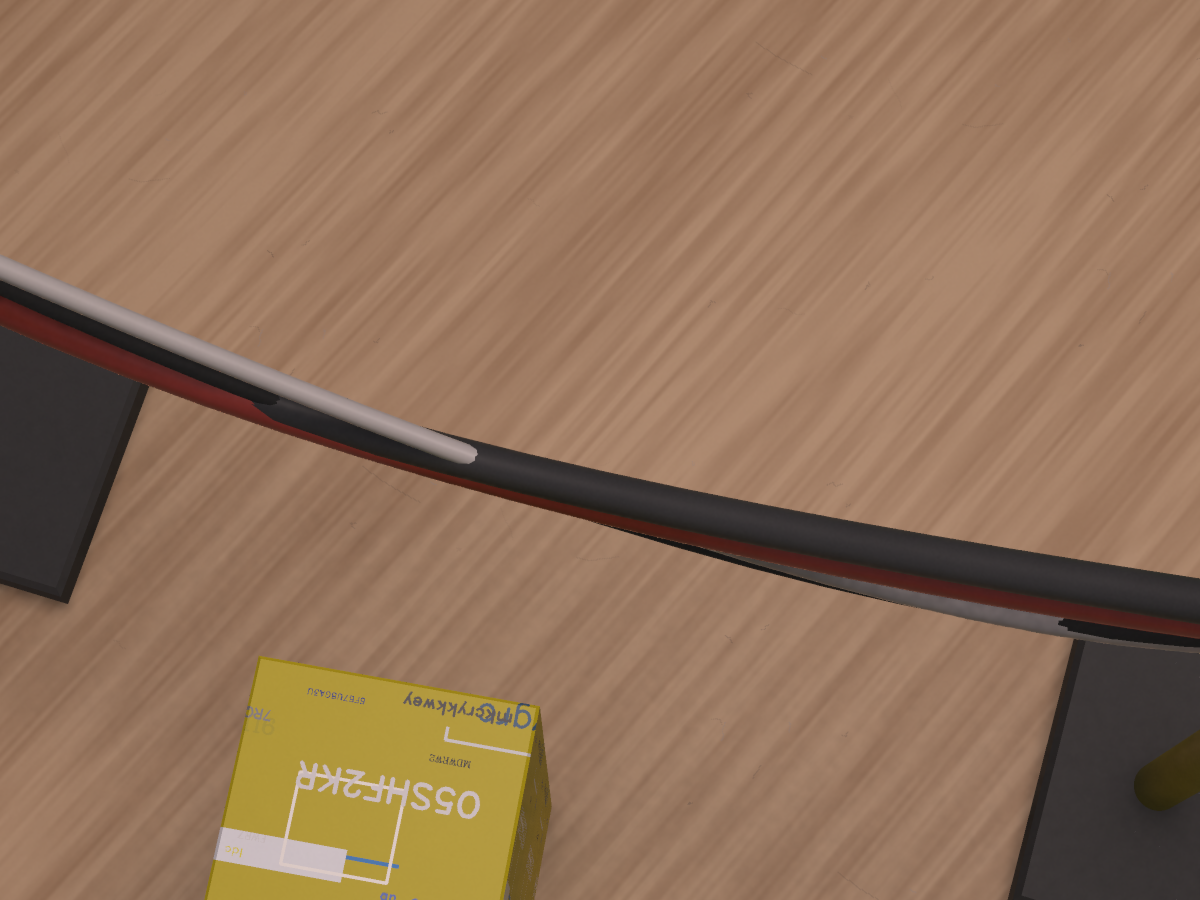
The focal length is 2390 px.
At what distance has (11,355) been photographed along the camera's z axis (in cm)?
78.0

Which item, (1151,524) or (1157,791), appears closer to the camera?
(1157,791)

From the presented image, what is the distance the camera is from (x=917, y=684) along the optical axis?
0.767 meters

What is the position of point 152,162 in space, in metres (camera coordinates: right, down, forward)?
(-0.153, -0.098, 0.815)

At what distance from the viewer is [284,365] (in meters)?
0.796

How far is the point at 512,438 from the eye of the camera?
78.9cm

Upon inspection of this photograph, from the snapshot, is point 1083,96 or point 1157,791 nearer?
point 1157,791

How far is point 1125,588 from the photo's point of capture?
54.3 cm

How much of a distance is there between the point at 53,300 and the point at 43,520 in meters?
0.200

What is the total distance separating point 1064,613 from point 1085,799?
0.650ft

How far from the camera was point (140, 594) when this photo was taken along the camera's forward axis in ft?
2.539

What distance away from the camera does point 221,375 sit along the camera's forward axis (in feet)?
2.008

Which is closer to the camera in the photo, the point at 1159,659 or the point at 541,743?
the point at 541,743

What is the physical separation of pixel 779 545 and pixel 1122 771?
21.4 cm

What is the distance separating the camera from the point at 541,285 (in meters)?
0.804

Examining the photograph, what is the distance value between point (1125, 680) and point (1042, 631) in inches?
6.62

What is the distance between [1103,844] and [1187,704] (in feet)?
0.172

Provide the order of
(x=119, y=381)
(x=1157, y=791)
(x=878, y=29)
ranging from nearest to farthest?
(x=1157, y=791) → (x=119, y=381) → (x=878, y=29)

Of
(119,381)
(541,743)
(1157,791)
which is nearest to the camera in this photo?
(541,743)

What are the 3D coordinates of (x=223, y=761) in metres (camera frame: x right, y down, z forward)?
(-0.120, 0.099, 0.759)

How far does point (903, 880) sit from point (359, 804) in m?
0.241

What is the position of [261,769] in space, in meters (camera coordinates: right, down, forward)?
(-0.081, 0.076, 0.572)

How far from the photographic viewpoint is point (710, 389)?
794 mm
